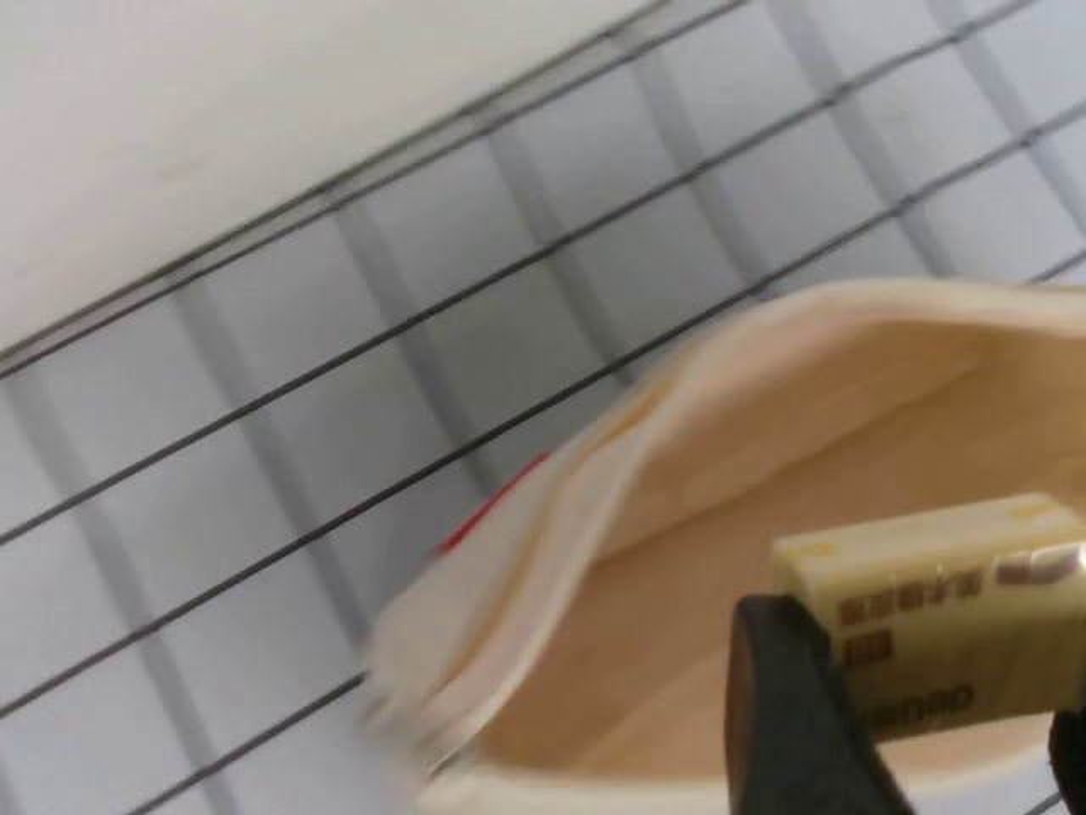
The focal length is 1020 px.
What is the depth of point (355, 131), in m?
0.294
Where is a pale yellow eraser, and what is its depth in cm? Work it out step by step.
Location: (940, 603)
Edge pixels: (922, 513), (960, 725)
Size in the image = sqrt((960 - 922)^2 + (725 - 513)^2) = 215 px
True size ≈ 2.4 cm
Distance = focal length * true size / size in the image = 1020 * 2.4 / 215 = 11.4 cm
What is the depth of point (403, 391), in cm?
30.3
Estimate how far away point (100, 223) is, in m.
0.266
